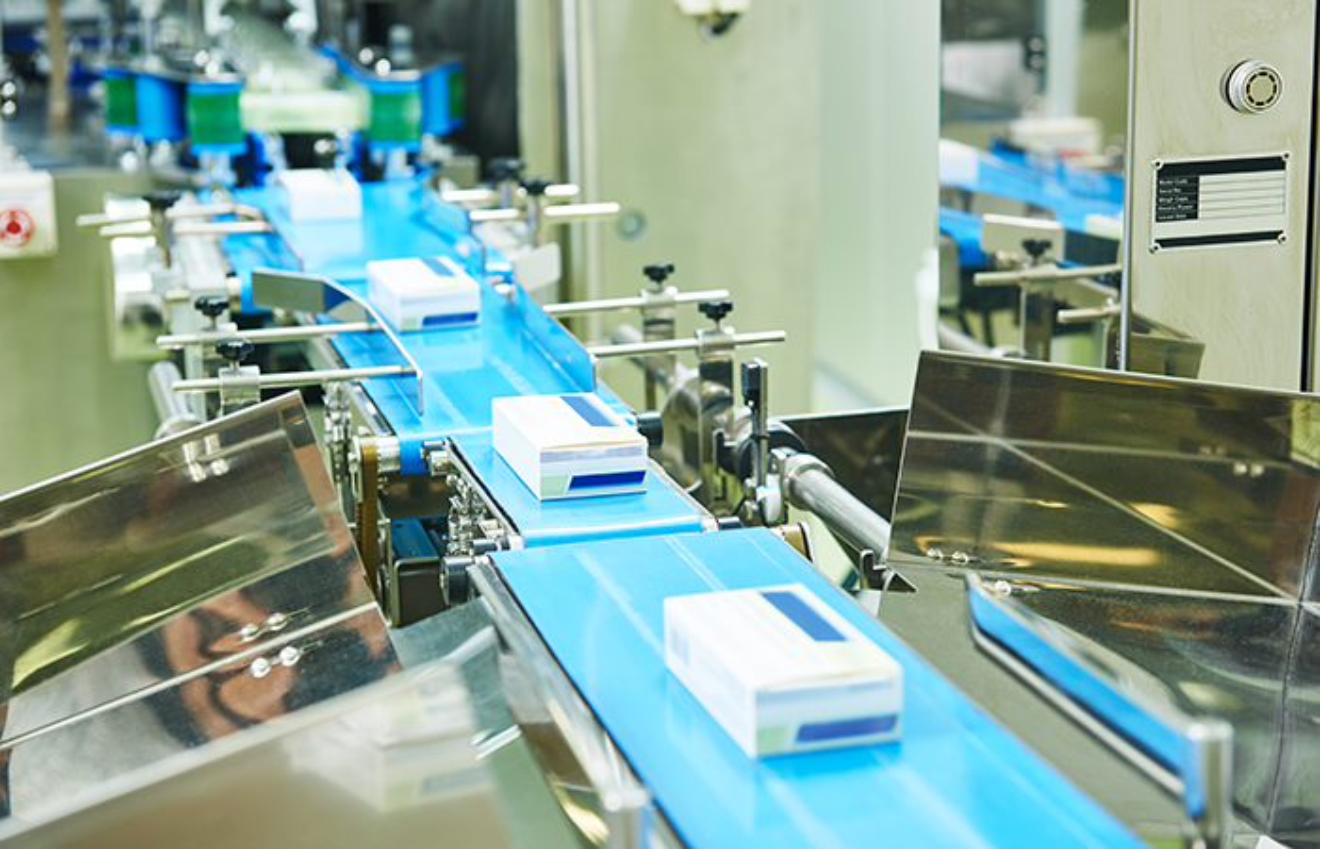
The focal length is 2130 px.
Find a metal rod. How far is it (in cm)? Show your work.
Pixel: (298, 378)
Opposite edges: (172, 387), (413, 370)
Span in the image = √((413 - 172)² + (387 - 370)²) = 242 px
True span ≈ 16.3 cm
Distance = focal length × true span / span in the image = 2130 × 16.3 / 242 = 143.5 cm
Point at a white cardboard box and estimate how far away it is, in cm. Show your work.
Pixel: (783, 670)
Opposite edges: (664, 623), (902, 717)
Span in the image = √((902 - 664)² + (717 - 623)²) = 256 px
True span ≈ 12.0 cm
Distance = focal length × true span / span in the image = 2130 × 12.0 / 256 = 99.8 cm
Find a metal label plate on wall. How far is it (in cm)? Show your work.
Pixel: (1219, 202)
Opposite edges: (1151, 210), (1287, 193)
Span in the image = √((1287 - 1151)² + (210 - 193)²) = 137 px
True span ≈ 9.6 cm
Distance = focal length × true span / span in the image = 2130 × 9.6 / 137 = 149.3 cm
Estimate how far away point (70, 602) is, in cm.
119.9
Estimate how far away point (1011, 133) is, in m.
1.775
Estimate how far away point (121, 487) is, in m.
1.212
